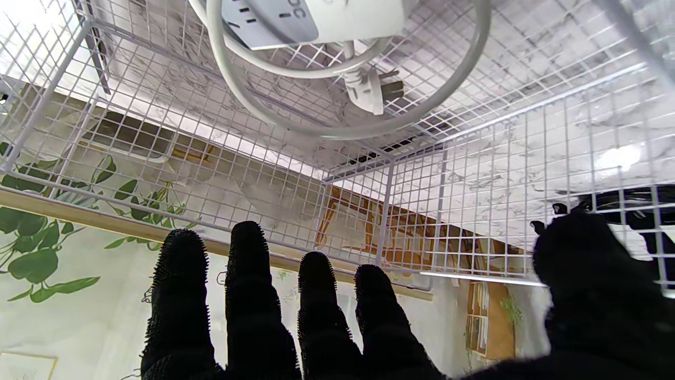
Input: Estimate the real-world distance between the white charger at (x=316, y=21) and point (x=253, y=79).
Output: 18.7 cm
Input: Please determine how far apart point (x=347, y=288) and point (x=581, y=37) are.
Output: 71.9 cm
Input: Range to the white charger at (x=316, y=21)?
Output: 14.0 cm
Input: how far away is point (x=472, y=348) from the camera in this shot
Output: 97.6 cm
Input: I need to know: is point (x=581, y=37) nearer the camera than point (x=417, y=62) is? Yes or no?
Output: yes
